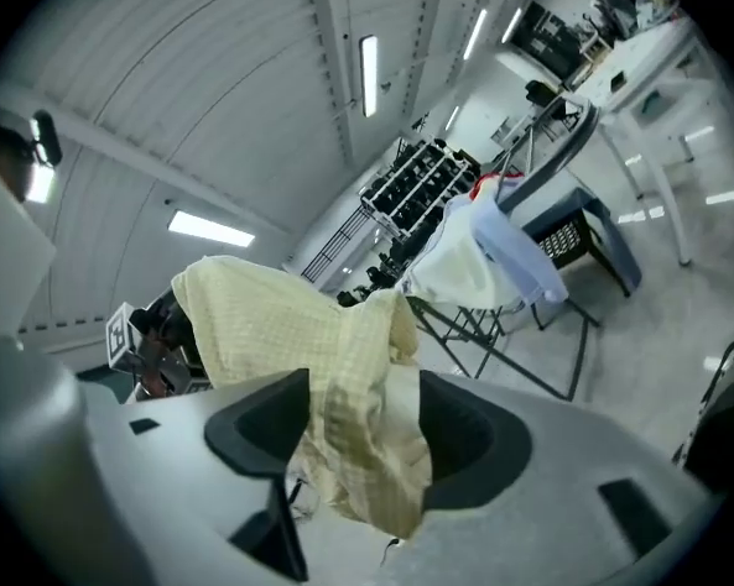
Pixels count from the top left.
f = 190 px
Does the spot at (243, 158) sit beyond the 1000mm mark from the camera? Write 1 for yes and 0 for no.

1

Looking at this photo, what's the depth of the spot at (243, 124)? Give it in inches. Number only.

47.1

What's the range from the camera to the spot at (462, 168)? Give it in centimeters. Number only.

291.3

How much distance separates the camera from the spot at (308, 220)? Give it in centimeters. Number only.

354.3

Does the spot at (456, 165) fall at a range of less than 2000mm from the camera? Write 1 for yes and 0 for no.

0

